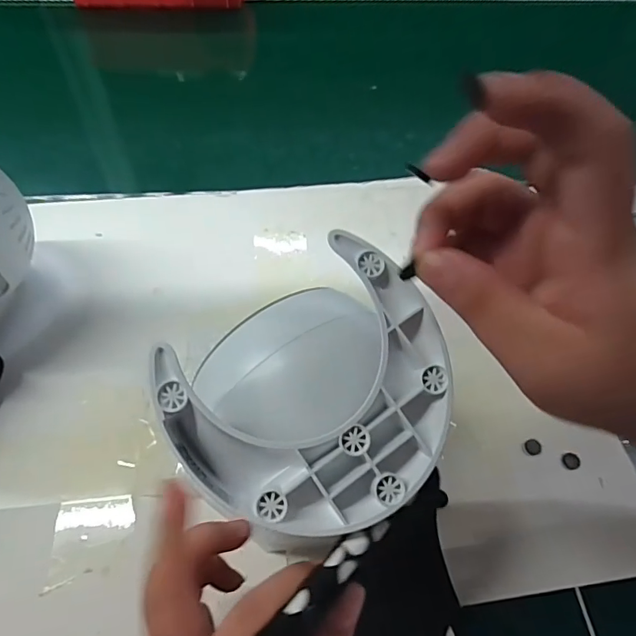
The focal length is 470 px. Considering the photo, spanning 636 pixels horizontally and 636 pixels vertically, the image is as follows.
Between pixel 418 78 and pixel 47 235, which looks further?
pixel 418 78

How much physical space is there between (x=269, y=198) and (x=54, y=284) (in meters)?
0.195

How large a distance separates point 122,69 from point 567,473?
849mm

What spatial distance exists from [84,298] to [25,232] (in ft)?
0.243

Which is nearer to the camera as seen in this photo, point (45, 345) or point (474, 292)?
point (474, 292)

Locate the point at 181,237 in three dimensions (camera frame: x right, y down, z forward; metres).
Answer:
(-0.121, -0.072, 0.416)

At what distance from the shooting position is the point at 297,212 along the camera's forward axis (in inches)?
16.70

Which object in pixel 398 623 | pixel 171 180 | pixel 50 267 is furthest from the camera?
pixel 171 180

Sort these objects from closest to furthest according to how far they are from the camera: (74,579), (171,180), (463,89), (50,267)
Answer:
(74,579) < (50,267) < (463,89) < (171,180)

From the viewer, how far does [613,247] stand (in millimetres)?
131

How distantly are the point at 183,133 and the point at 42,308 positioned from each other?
741 millimetres

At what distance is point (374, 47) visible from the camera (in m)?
0.953

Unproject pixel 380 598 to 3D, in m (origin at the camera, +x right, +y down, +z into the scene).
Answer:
(0.032, 0.146, 0.243)

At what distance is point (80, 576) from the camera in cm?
26.6

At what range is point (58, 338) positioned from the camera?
0.344 metres

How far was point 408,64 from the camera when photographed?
94.3cm

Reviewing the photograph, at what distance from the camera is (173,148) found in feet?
3.297

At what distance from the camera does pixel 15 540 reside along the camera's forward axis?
270 mm

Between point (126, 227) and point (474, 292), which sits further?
point (126, 227)

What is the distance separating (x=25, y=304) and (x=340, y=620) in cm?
31.0

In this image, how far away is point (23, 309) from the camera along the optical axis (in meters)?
0.347

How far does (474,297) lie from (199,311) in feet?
0.885

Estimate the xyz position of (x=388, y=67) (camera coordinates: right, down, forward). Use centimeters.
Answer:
(14.6, -51.6, 96.4)
